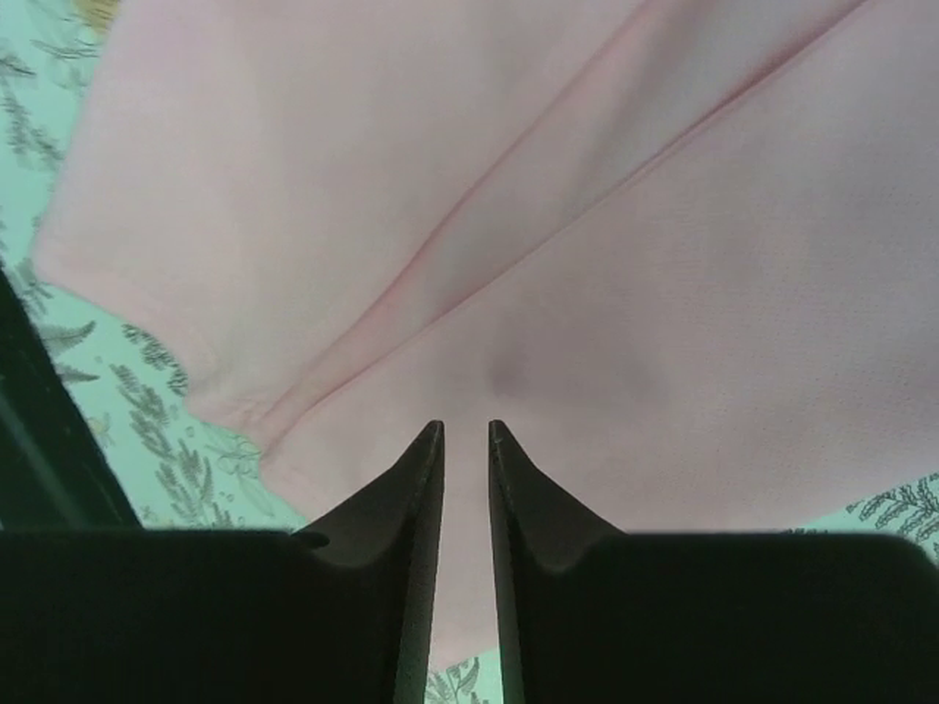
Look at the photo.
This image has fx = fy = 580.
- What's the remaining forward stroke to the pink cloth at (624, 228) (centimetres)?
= 3.9
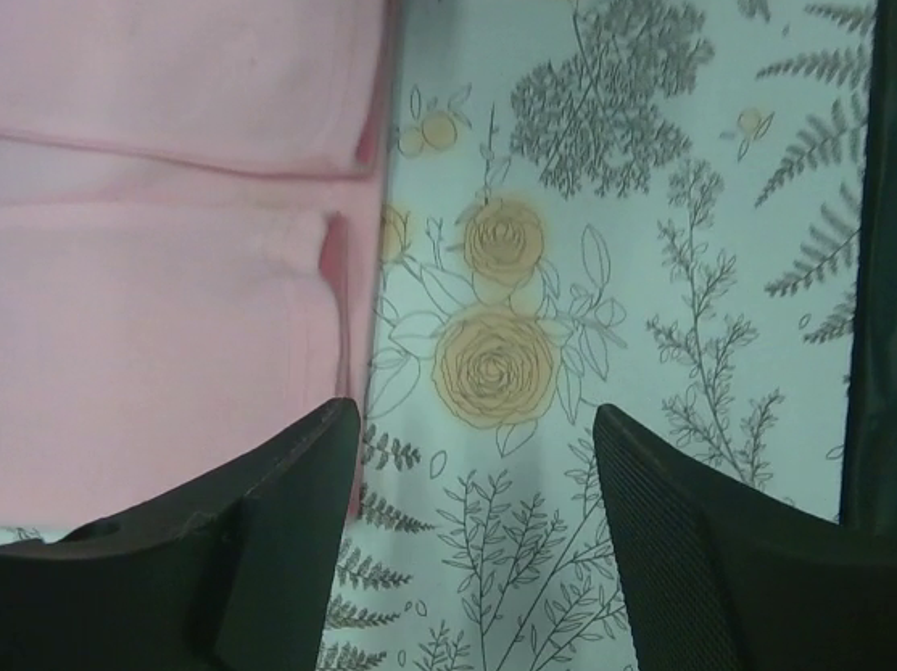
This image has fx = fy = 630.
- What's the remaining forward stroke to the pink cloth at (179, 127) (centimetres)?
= 10.8
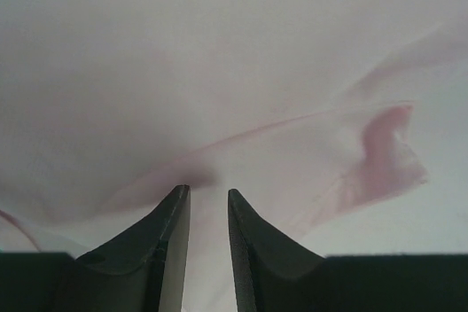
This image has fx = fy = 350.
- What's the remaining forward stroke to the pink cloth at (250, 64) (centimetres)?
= 4.3
